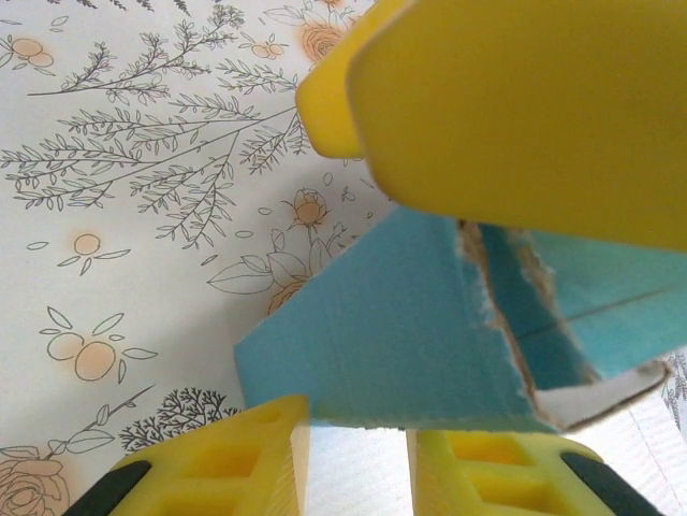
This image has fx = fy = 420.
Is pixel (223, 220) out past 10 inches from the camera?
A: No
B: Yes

A

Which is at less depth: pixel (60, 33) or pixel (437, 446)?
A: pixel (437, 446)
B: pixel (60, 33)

A

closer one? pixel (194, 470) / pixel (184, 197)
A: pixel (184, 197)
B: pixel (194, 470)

B

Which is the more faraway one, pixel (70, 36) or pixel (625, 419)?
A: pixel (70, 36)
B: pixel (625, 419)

B

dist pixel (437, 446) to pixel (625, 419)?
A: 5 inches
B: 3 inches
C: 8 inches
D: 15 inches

C

